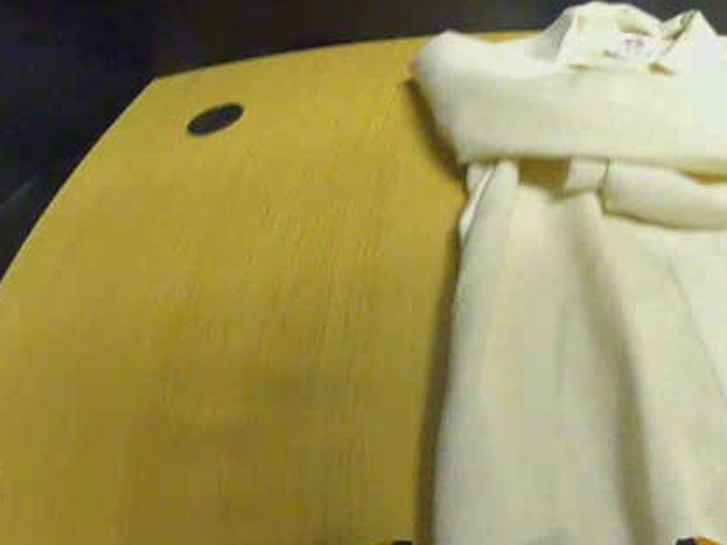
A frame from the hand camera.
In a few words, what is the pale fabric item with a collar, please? A shirt
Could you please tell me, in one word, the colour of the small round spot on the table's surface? Black
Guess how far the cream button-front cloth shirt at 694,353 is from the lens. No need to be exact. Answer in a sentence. Measured from the camera, the cream button-front cloth shirt at 694,353 is 21 cm away.
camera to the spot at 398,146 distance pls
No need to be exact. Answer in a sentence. Measured from the camera, the spot at 398,146 is 38 cm away.
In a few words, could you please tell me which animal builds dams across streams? The beaver
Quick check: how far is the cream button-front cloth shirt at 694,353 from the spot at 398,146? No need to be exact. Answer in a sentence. Measured point to point, the cream button-front cloth shirt at 694,353 and the spot at 398,146 are 25 cm apart.
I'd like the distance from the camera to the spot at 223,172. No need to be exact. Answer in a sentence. The spot at 223,172 sits 41 cm from the camera.
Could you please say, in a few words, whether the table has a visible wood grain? Yes, it does.
